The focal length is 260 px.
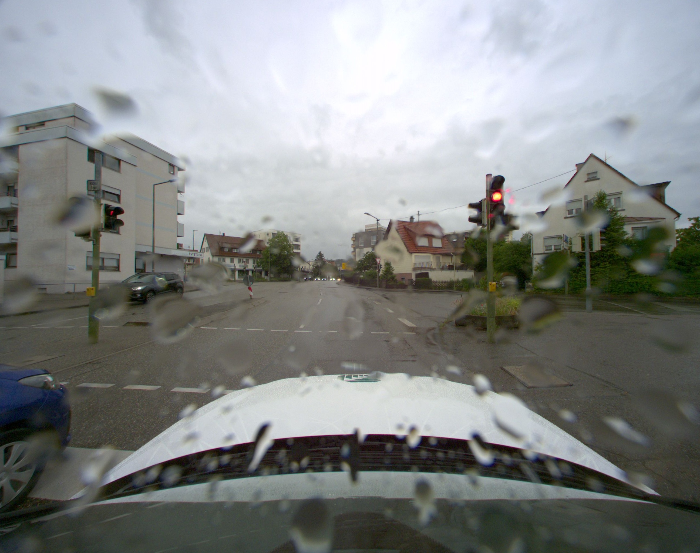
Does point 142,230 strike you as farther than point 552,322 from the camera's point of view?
Yes

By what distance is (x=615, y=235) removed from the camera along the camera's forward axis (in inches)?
708

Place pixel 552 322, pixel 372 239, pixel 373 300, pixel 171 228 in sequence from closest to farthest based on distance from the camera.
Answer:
pixel 552 322 < pixel 373 300 < pixel 171 228 < pixel 372 239

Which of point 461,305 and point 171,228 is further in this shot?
point 171,228

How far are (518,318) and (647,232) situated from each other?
20612 millimetres

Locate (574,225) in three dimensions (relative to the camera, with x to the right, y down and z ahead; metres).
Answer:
(18.17, -4.05, 21.70)

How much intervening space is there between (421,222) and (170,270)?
32839 millimetres

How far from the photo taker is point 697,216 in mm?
23954

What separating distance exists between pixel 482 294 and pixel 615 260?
17134 mm

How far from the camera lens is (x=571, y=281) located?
19.4 meters

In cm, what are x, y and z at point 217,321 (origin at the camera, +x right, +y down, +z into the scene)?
(-442, 149, 844)

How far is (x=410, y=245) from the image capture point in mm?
33089

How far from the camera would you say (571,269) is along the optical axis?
19.8 m

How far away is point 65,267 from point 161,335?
2199 cm

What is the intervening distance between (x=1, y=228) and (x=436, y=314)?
34.9 m

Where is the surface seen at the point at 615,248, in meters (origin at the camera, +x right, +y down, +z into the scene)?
(17.91, -1.80, 17.99)

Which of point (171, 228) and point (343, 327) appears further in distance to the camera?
point (171, 228)

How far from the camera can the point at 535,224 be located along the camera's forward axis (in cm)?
2334

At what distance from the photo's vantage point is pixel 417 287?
28.8 metres

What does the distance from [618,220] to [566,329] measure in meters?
18.4

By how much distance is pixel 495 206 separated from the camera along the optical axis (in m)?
5.32

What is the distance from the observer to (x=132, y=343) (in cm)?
571

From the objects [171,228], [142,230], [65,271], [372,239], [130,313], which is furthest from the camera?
[372,239]
